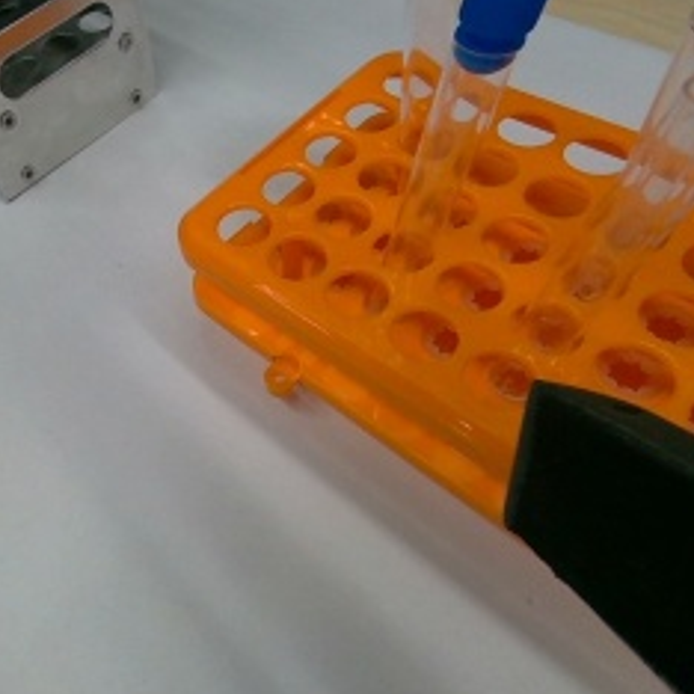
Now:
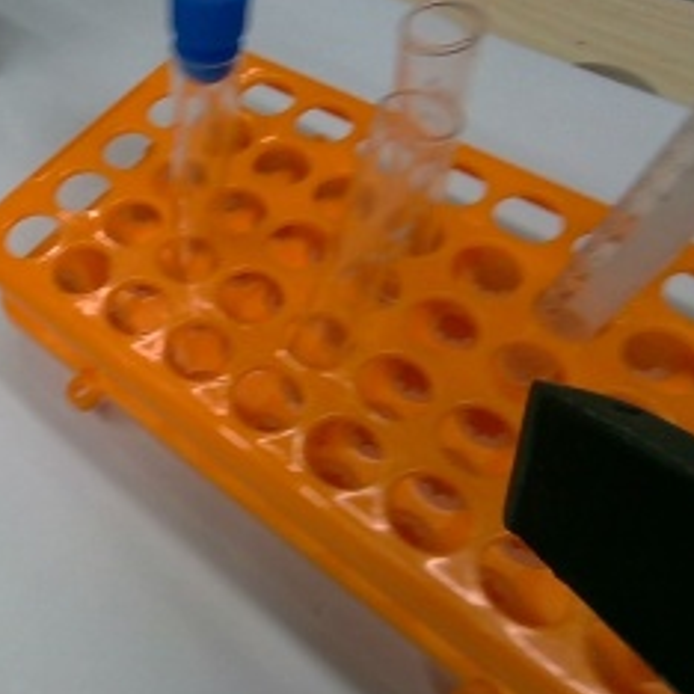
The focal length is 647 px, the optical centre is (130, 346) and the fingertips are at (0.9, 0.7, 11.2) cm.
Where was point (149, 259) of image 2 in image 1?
[361, 251]
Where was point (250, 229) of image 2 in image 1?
[466, 226]
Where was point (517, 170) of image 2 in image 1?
out of view
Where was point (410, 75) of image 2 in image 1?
out of view
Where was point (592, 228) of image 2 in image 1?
out of view
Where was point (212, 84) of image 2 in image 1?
[486, 74]
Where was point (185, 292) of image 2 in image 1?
[403, 281]
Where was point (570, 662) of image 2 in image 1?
out of view
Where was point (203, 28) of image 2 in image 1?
[496, 18]
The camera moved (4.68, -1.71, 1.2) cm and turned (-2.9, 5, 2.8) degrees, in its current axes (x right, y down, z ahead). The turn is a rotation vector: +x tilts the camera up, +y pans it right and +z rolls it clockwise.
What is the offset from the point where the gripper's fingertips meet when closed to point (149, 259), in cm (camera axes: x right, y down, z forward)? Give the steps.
In image 1: (361, 251)
Lens distortion: small
Without the rotation = (361, 251) rotated by (2.9, -5, -2.8) degrees = (295, 211)
Shift in x = 295 − 149 = 146 px
Pixels from centre = 295 − 130 = 165 px
Depth = (focal length × move right − pixels from centre × move ahead) ÷ shift = (647 × 4.68 − 165 × 1.2) ÷ 146 = (3027.96 − 198) ÷ 146 = 2829.96 ÷ 146 = 19.4 cm
Right of the camera = (x − centre x) × depth ÷ focal length = (149 − 130) × 19.4 ÷ 647 = 0.6 cm
Down from the camera = (y − centre y) × depth ÷ focal length = (259 − 346) × 19.4 ÷ 647 = -2.6 cm
Offset = (right, down, depth) − fingertips = (0.6, -2.6, 19.4) − (0.9, 0.7, 11.2) = (-0.3, -3.3, 8.2) cm
Is that point where the fingertips would close? no
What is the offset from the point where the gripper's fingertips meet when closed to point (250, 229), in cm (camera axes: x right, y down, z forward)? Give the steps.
In image 1: (466, 226)
Lens distortion: small
Without the rotation = (466, 226) rotated by (2.9, -5, -2.8) degrees = (394, 183)
Shift in x = 394 − 250 = 144 px
Pixels from centre = 394 − 130 = 264 px
Depth = (focal length × move right − pixels from centre × move ahead) ÷ shift = (647 × 4.68 − 264 × 1.2) ÷ 144 = (3027.96 − 316.8) ÷ 144 = 2711.16 ÷ 144 = 18.8 cm
Right of the camera = (x − centre x) × depth ÷ focal length = (250 − 130) × 18.8 ÷ 647 = 3.5 cm
Down from the camera = (y − centre y) × depth ÷ focal length = (229 − 346) × 18.8 ÷ 647 = -3.4 cm
Offset = (right, down, depth) − fingertips = (3.5, -3.4, 18.8) − (0.9, 0.7, 11.2) = (2.6, -4.1, 7.6) cm
Is that point where the fingertips would close? no
